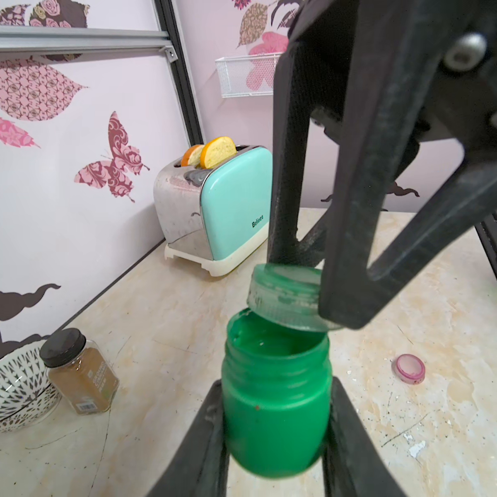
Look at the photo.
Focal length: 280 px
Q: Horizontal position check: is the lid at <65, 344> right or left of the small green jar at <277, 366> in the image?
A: left
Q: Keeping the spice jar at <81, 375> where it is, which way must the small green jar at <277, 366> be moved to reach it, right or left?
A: left
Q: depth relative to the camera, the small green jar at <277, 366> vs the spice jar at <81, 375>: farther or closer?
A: closer
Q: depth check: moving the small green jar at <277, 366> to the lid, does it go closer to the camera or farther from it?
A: farther
